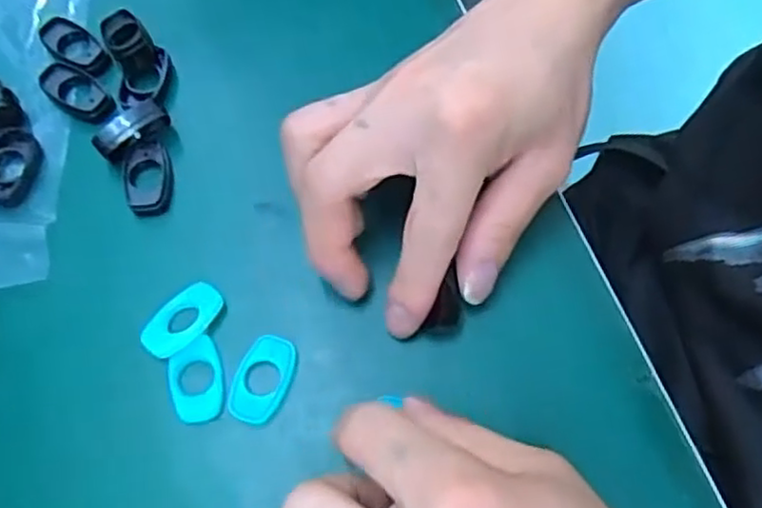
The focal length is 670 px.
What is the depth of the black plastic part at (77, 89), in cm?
28.5
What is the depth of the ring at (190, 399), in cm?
24.7
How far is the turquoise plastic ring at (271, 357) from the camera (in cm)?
25.0
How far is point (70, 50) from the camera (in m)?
0.289
